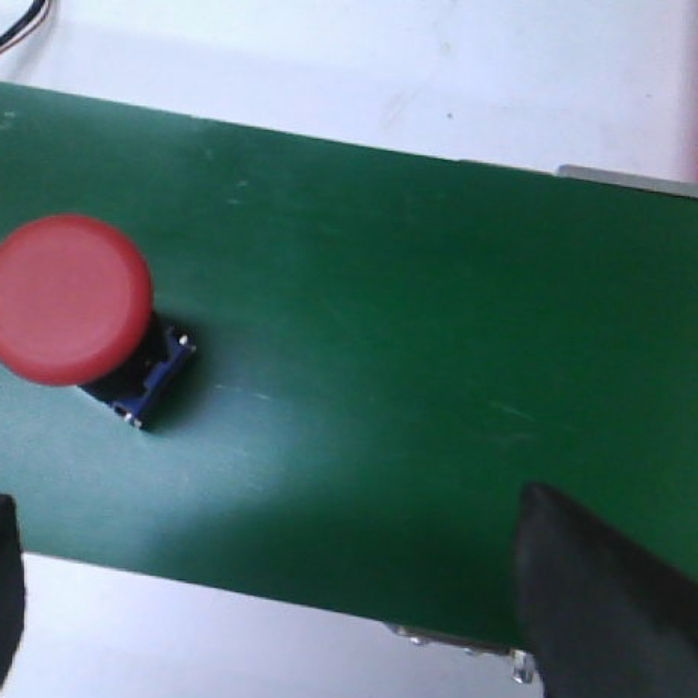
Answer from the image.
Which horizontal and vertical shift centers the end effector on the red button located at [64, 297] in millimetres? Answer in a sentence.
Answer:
In the plane at right angles to the fingers, the tool must move to align with the red button located at [64, 297] by 43mm to the left and 28mm up.
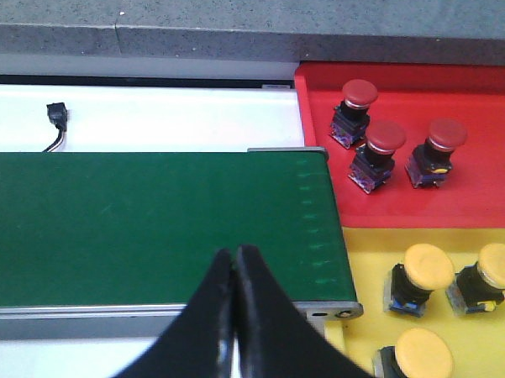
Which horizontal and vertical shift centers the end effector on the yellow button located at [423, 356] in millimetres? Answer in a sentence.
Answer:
In the plane at right angles to the fingers, the tool must move to align with the yellow button located at [423, 356] by 122mm to the right and 144mm down.
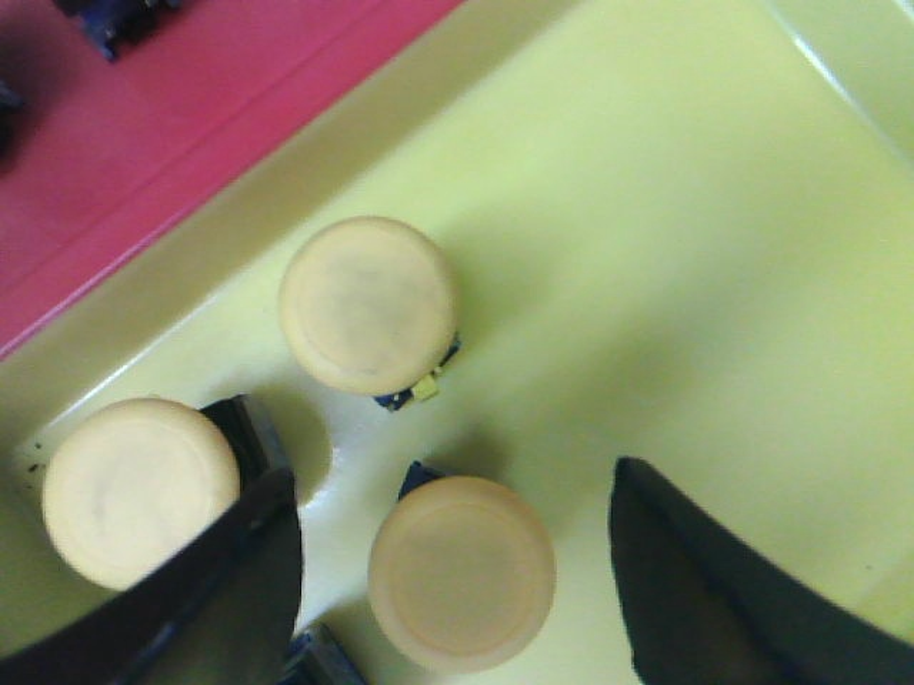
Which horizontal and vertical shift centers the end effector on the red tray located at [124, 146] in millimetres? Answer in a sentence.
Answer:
In the plane at right angles to the fingers, the tool must move to align with the red tray located at [124, 146] by 109mm to the left and 45mm up.
